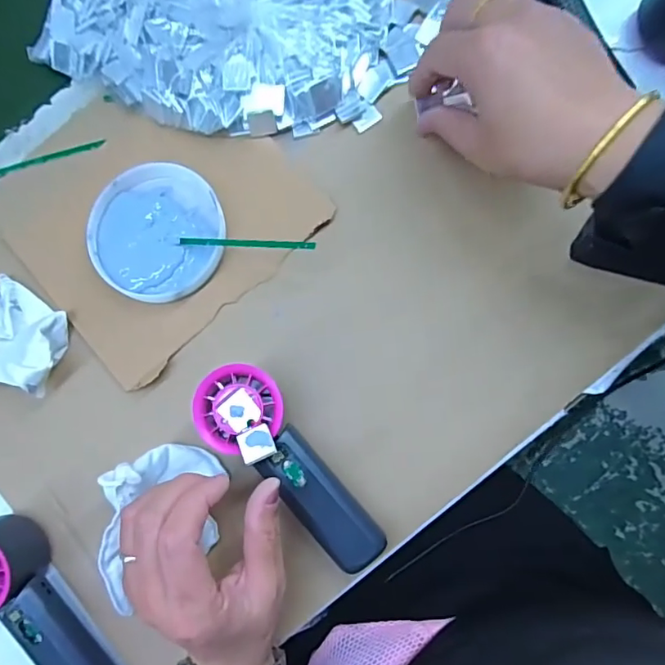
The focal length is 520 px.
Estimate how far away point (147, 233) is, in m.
0.381
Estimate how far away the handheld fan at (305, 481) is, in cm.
33.8
